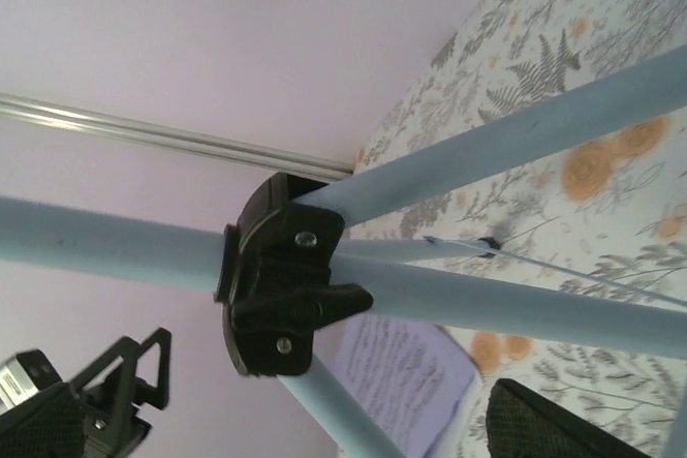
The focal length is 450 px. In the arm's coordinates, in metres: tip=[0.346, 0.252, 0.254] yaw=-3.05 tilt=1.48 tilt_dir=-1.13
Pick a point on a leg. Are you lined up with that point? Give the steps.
Leg: pixel (668, 82)
Where the gripper would land if lowered vertically: right of the image
Gap right in the image: about 0.066 m, after correcting for the viewing angle (in raw pixels, the point is left of the landing spot)
Gap up in the image: about 0.057 m
Image right, in the arm's axes = (cos(yaw), sin(yaw)) = (cos(-3.05), sin(-3.05)) = (-0.996, -0.091)
Image up, in the arm's axes = (-sin(yaw), cos(yaw)) = (0.091, -0.996)
Move = gap right * image right + gap up * image up = 0.066 * (-0.996, -0.091) + 0.057 * (0.091, -0.996) = (-0.061, -0.063) m
New position = tip + move = (0.346, 0.252) + (-0.061, -0.063) = (0.285, 0.189) m
Distance to move = sqrt((-0.061)^2 + (-0.063)^2) = 0.088 m
Lined up (within 0.02 m)? 0.088 >= 0.02, so no
